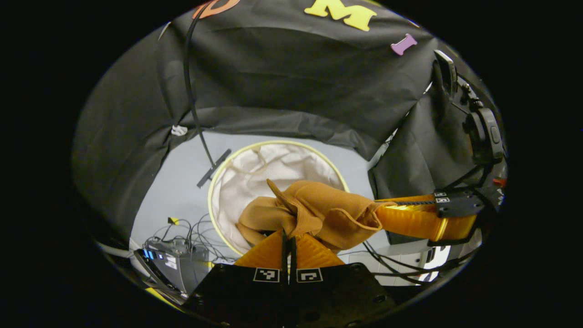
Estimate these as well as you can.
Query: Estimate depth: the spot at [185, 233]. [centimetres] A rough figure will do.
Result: roughly 54cm
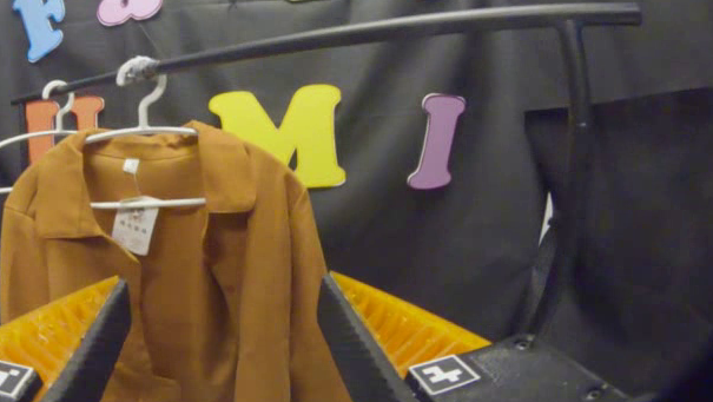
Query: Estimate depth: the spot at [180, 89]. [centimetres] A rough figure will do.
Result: roughly 86cm
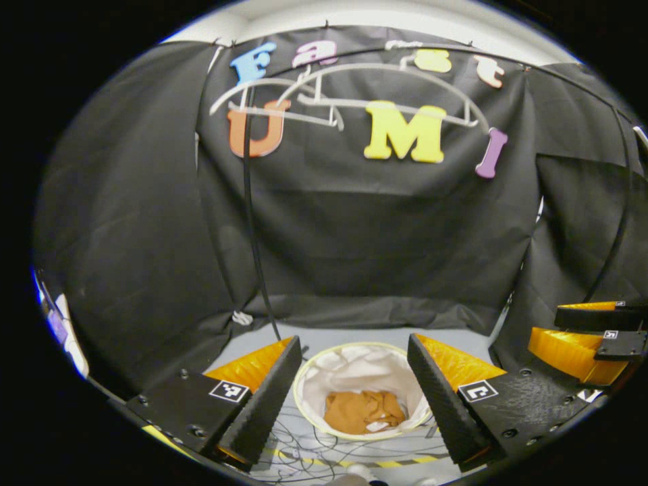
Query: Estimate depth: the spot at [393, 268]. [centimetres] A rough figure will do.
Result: roughly 98cm
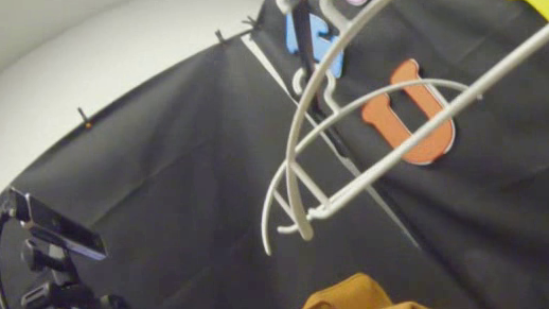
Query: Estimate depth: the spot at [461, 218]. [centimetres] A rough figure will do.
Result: roughly 81cm
